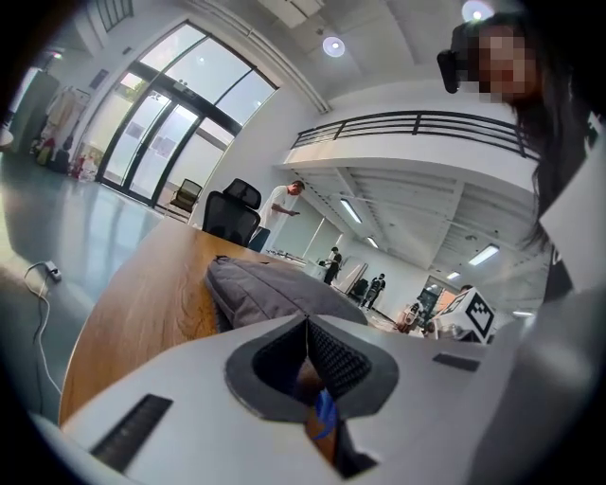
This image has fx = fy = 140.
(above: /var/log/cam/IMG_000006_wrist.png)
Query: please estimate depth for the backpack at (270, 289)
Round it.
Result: Roughly 24 cm
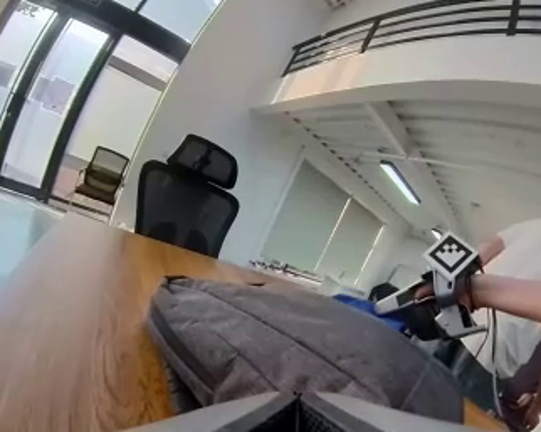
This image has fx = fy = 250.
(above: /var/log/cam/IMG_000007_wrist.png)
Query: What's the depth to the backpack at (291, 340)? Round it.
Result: Roughly 19 cm
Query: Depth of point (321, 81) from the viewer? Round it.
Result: Roughly 267 cm
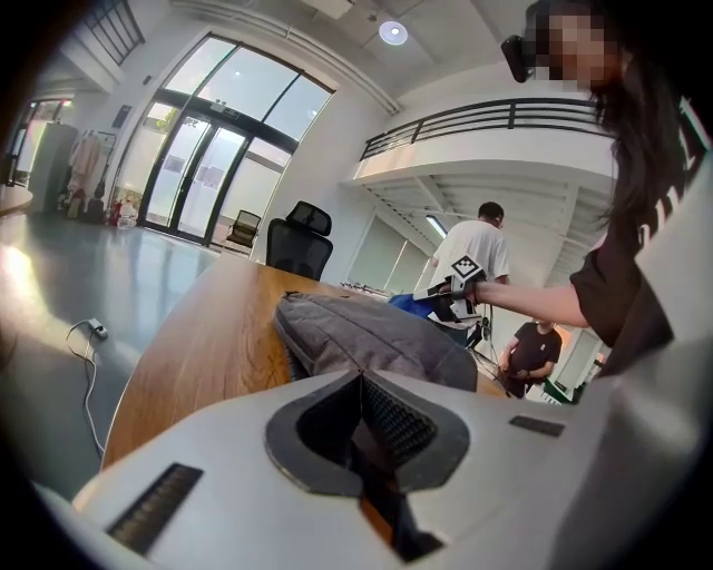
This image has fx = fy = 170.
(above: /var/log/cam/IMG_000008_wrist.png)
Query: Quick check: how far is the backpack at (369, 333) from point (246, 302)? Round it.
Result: Roughly 34 cm
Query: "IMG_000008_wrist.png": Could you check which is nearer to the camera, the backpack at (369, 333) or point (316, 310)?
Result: The backpack at (369, 333)
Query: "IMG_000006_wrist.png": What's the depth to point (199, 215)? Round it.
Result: Roughly 287 cm
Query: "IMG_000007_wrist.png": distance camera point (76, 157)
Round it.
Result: Roughly 305 cm
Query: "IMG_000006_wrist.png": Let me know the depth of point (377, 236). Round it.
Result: Roughly 469 cm
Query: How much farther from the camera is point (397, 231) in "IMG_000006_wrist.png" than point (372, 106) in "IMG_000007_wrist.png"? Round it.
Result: 151 cm
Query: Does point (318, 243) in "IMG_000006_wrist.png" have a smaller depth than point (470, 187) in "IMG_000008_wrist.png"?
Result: No
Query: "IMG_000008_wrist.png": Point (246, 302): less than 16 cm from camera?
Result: No
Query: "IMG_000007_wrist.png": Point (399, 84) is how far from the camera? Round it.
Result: Roughly 183 cm
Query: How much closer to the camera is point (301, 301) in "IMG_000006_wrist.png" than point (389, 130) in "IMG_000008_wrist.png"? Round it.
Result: 251 cm
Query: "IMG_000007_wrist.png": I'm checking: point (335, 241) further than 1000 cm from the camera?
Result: No
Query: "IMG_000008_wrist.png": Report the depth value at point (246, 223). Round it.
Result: Roughly 285 cm
